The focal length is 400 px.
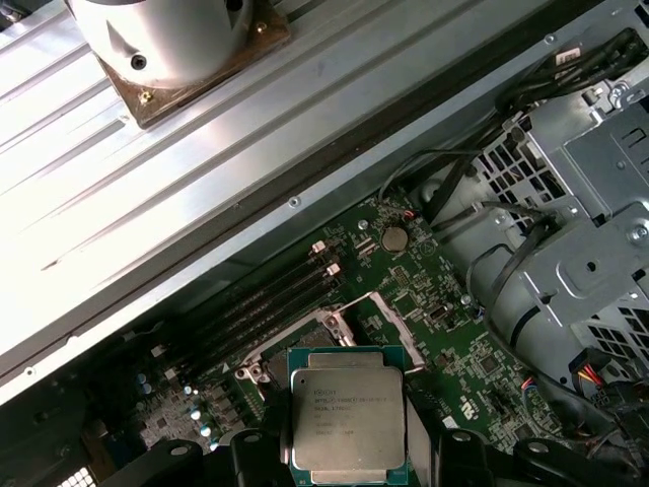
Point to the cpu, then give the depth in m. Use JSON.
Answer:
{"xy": [347, 416], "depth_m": 0.149}

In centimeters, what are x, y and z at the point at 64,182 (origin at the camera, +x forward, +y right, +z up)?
(35.0, -22.9, 5.9)

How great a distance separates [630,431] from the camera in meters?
0.257

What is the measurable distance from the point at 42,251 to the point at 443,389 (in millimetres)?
358

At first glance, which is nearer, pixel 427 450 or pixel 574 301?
pixel 427 450

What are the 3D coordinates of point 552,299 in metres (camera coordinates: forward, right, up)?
(0.237, 0.136, -0.030)

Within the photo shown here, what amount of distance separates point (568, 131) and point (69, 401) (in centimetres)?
36.4

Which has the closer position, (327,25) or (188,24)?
(188,24)

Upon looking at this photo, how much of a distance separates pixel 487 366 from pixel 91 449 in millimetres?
305

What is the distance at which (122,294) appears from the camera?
0.174 metres

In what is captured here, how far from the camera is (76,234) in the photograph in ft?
1.135

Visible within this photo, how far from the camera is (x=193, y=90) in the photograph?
0.344 meters

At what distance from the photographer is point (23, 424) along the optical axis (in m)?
0.224

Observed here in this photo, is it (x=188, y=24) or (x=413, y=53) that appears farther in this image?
(x=413, y=53)

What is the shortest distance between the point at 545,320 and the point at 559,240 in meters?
0.112

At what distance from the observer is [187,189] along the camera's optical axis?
0.346 m

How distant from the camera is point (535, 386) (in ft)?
1.004

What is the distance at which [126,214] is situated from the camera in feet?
1.136
